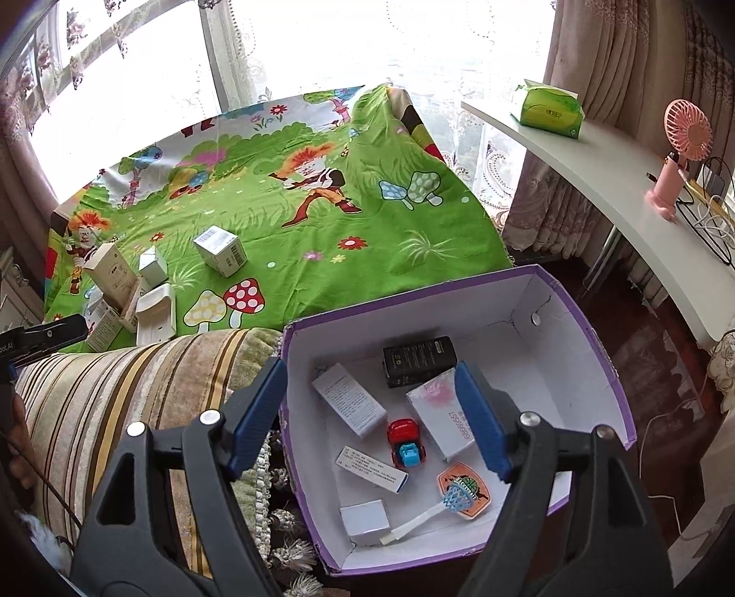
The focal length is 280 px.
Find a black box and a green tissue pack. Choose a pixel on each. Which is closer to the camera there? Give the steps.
Black box: pixel (419, 361), depth: about 31.2 cm
Green tissue pack: pixel (549, 110), depth: about 37.0 cm
Depths: 31.2 < 37.0
Closer: black box
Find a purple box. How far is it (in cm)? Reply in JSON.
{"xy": [593, 349], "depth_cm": 22.7}
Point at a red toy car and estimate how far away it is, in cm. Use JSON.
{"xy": [407, 443], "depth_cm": 25.9}
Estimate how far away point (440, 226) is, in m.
0.356
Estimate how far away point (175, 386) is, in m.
0.165
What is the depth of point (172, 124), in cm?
55.8
